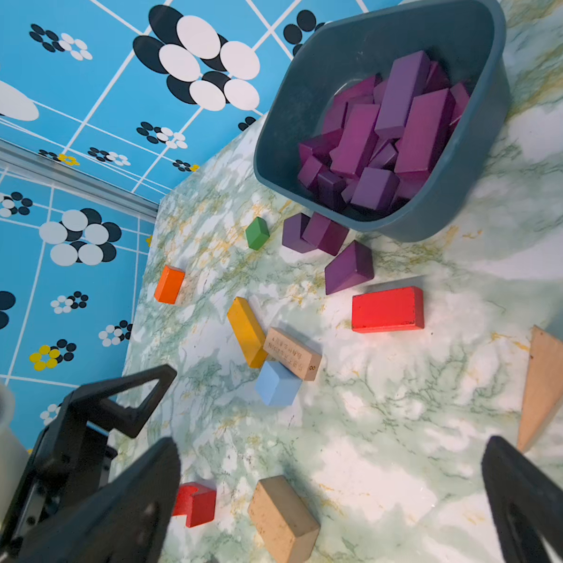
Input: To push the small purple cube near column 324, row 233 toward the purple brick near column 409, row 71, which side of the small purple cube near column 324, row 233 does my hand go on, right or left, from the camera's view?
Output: left
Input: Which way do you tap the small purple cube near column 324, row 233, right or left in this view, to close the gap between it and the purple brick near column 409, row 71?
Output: right
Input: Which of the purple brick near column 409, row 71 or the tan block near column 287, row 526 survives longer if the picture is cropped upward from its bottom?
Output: the purple brick
